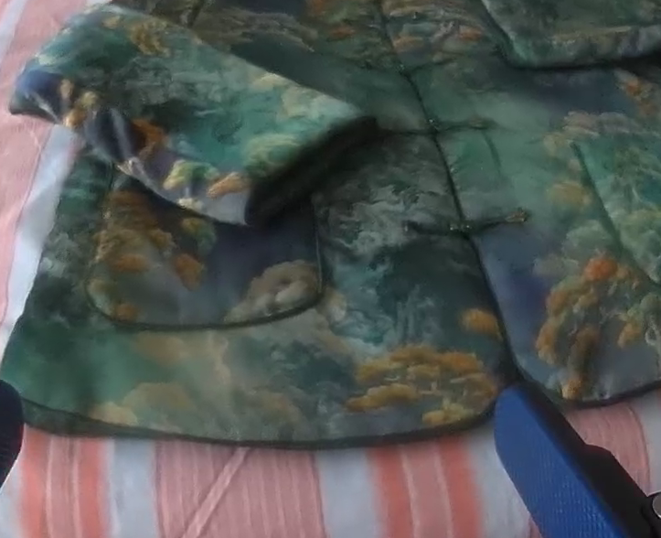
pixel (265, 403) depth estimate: 280 mm.
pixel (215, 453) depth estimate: 271 mm.
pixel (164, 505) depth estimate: 252 mm.
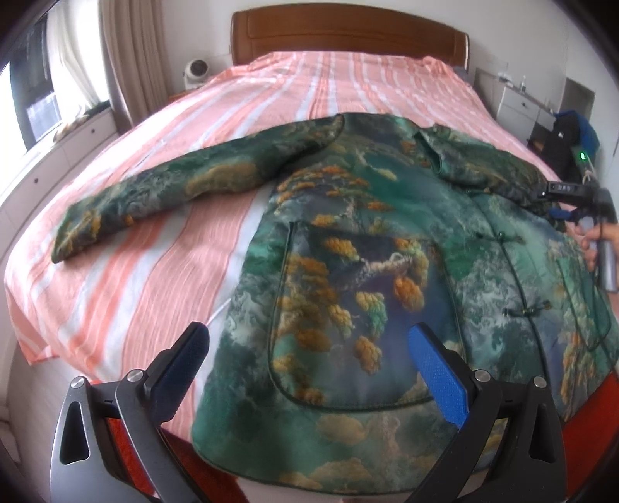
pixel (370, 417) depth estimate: 121 mm.
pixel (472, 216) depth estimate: 241 mm.
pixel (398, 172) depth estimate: 302 mm.
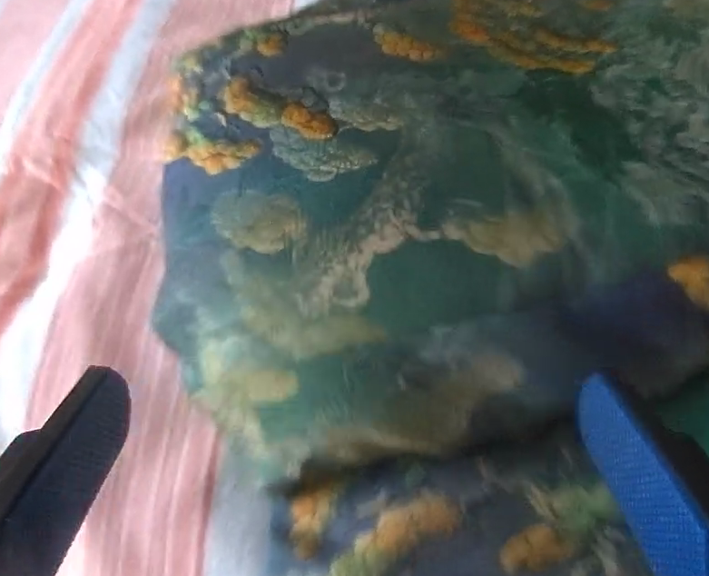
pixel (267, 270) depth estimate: 157 mm.
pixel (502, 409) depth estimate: 135 mm.
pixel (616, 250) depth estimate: 141 mm.
